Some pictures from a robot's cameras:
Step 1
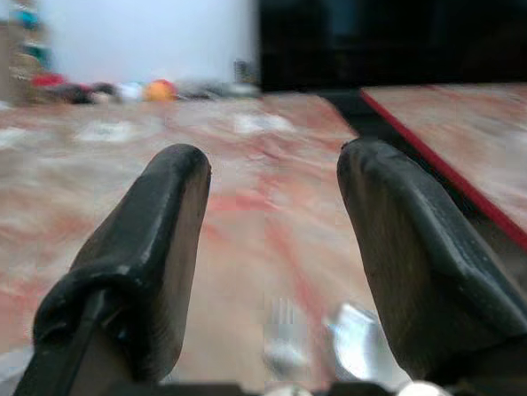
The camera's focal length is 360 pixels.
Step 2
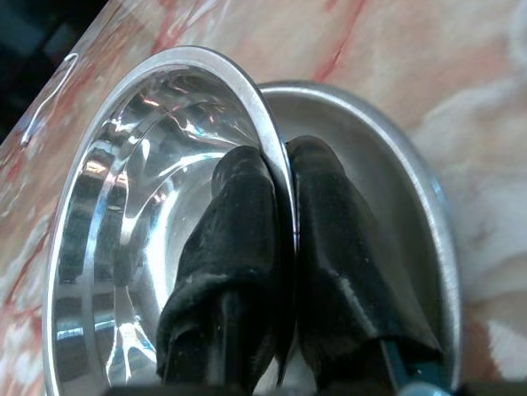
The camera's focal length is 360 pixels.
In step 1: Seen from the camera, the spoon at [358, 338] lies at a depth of 23.1 cm.
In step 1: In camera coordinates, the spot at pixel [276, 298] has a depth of 28.8 cm.
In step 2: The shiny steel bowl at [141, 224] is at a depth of 17.4 cm.
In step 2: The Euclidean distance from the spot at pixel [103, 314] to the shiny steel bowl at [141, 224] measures 4.4 cm.
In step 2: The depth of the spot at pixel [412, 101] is 15.4 cm.
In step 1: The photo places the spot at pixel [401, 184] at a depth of 6.8 cm.
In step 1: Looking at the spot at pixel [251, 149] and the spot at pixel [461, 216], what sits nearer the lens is the spot at pixel [461, 216].
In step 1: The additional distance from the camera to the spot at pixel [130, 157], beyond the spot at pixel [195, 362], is 31.8 cm.
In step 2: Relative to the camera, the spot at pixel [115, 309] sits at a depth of 16.7 cm.
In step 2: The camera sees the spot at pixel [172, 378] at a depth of 6.1 cm.
